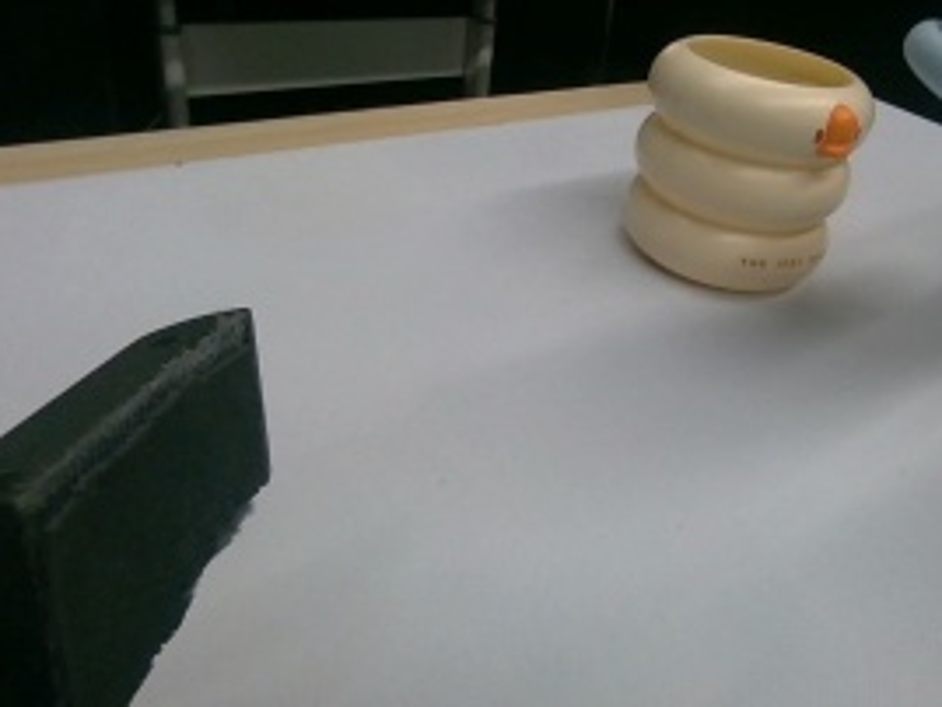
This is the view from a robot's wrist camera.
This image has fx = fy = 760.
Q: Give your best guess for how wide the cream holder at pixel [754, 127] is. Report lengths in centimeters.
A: 9.6 cm
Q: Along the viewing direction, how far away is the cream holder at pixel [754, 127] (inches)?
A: 12.4 in
